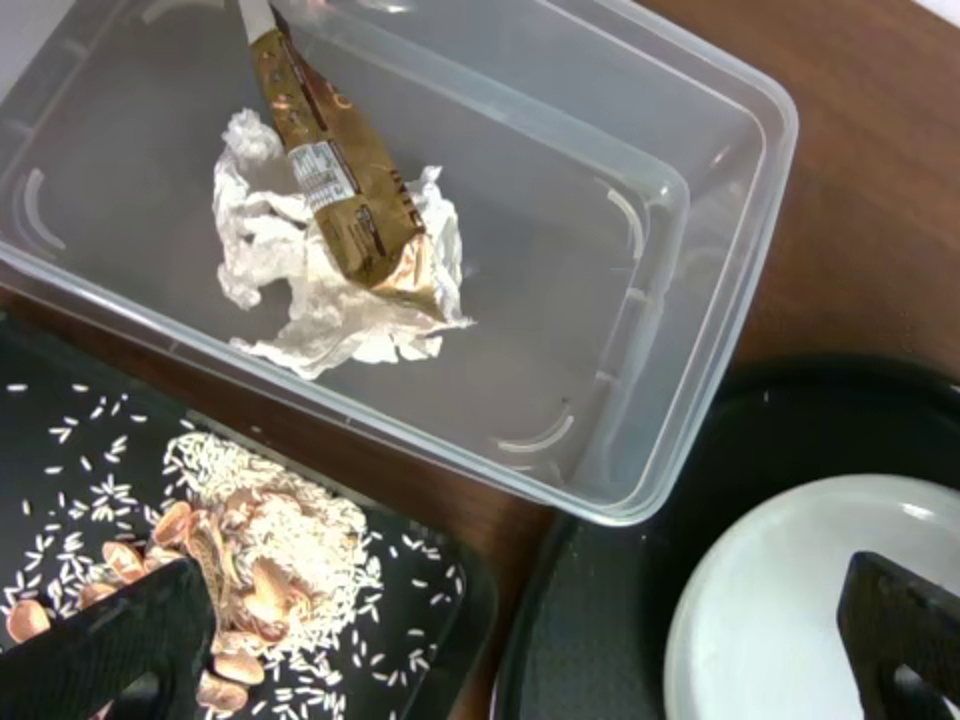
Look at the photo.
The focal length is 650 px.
gap fingertips the shallow black tray at (817, 419): 29.3 cm.
the white tissue at (345, 323) lateral position vs fingertips: Left: 7.5 cm.
tool tip to the white tissue at (345, 323) along axis: 17.2 cm.
